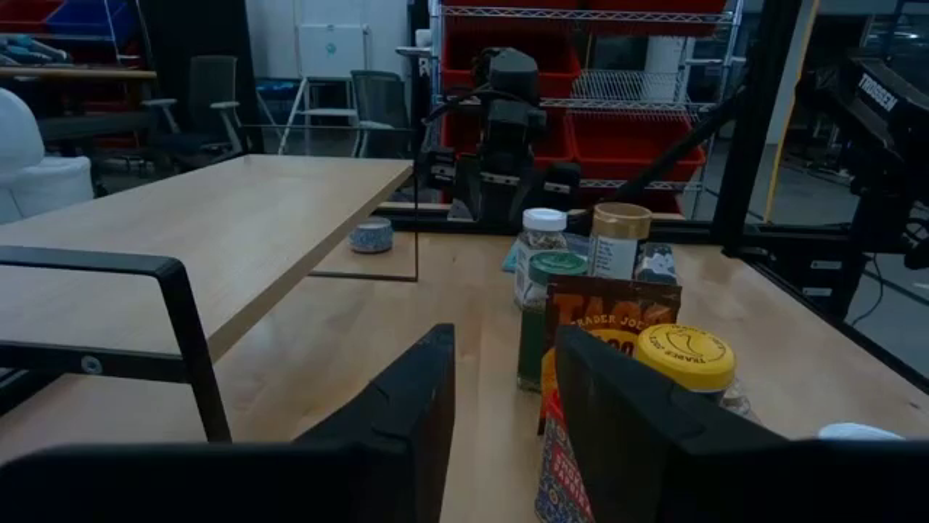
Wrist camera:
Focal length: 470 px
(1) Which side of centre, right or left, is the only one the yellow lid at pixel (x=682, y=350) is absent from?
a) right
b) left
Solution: b
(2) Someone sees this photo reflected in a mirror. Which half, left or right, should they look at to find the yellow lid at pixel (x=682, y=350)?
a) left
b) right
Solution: a
